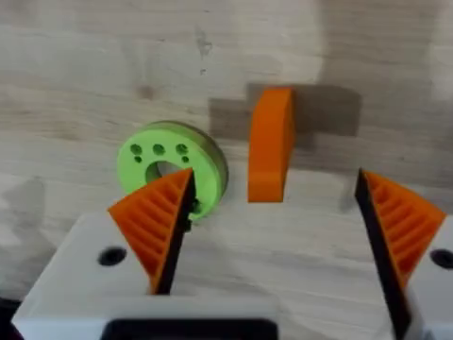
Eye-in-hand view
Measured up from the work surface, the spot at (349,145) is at 0.0 centimeters.
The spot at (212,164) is 1.9 centimeters above the work surface.
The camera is 24.6 centimeters above the work surface.
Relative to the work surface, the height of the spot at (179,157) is 2.2 centimeters.
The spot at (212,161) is 1.8 centimeters above the work surface.
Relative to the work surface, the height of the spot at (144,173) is 2.0 centimeters.
